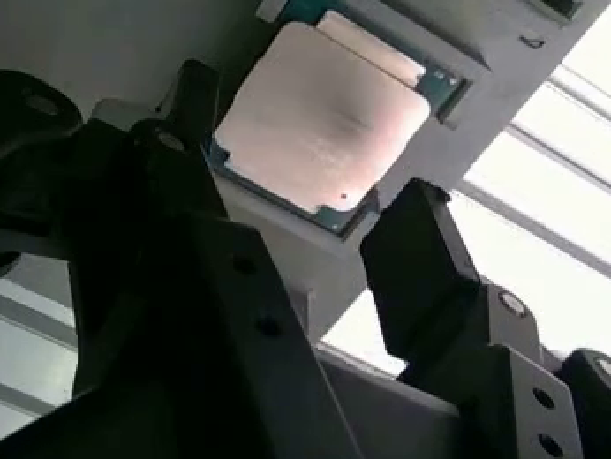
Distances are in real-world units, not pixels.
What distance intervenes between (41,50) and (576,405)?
146 mm

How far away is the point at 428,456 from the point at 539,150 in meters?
0.138

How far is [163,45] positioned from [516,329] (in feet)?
0.365

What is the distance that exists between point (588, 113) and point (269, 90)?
0.092m

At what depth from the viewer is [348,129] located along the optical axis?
6.83 inches

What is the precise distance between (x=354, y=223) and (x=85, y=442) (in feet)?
0.442

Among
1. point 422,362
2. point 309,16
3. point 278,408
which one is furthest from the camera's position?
point 309,16

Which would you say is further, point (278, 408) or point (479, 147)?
point (479, 147)

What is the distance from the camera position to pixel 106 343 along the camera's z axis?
0.095 metres

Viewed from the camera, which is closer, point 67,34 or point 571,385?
point 571,385

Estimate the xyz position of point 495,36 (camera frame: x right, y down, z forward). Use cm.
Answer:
(4.7, -4.9, 17.6)

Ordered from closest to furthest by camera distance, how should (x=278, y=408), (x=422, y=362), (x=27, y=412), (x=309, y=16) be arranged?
(x=278, y=408) → (x=422, y=362) → (x=309, y=16) → (x=27, y=412)

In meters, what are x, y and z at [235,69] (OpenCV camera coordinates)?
(-0.018, -0.042, 0.179)

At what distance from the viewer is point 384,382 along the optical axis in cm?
9.2

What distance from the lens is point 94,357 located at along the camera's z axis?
96 mm

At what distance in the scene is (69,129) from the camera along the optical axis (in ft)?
0.334

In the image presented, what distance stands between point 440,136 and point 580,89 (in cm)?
4.1

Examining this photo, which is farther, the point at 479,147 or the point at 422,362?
the point at 479,147

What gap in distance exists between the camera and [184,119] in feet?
0.398

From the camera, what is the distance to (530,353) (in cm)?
11.2

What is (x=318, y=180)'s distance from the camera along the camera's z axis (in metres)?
0.182

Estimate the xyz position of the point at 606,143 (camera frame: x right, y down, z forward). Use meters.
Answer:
(0.085, -0.025, 0.203)

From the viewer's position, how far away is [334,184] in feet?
0.599
